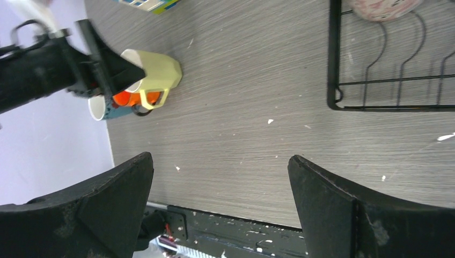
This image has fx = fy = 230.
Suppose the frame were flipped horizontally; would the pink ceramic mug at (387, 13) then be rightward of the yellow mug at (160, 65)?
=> no
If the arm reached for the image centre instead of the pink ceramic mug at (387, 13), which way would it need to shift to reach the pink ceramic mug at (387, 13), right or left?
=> right
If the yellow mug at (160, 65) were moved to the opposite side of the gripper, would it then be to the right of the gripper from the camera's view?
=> yes
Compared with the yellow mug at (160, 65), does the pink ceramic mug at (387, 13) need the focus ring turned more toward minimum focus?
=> yes
